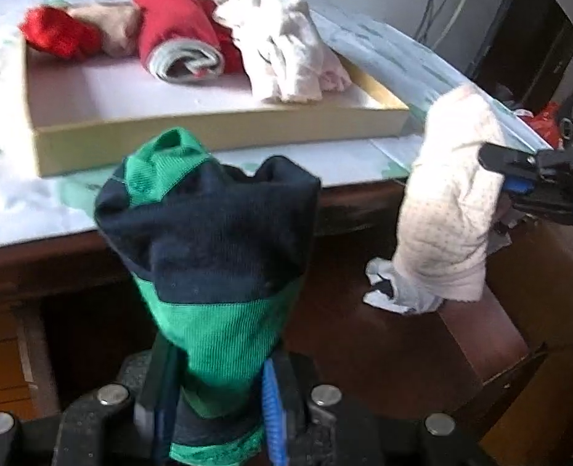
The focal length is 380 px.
Between the tray near (219, 129) and the open drawer near (374, 362), which is further from where the shot was taken?
the open drawer
What's the range from the camera to pixel (84, 451)? Report lengths in m.
0.053 meters
In this picture, how far from the camera is pixel (183, 192)? Report lengths in m.
0.084 meters
Depth of pixel (183, 275) from the viewer? Report lengths in m.
0.085 meters
